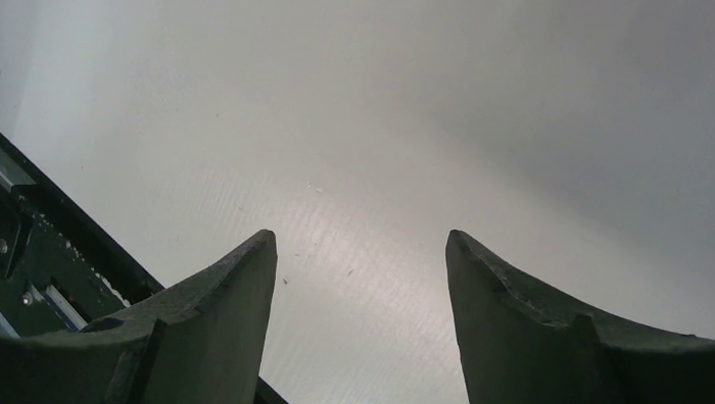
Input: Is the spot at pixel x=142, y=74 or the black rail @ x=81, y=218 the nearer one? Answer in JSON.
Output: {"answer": "spot at pixel x=142, y=74"}
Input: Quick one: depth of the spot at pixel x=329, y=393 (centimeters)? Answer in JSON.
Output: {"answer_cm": 26.9}
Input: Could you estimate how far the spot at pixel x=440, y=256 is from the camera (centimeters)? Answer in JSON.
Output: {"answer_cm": 22.9}
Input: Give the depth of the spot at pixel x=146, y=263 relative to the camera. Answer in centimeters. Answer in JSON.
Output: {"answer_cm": 33.5}
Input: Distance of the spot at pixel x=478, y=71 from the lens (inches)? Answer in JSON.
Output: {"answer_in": 8.3}
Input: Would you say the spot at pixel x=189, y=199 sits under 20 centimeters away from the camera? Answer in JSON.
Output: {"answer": false}
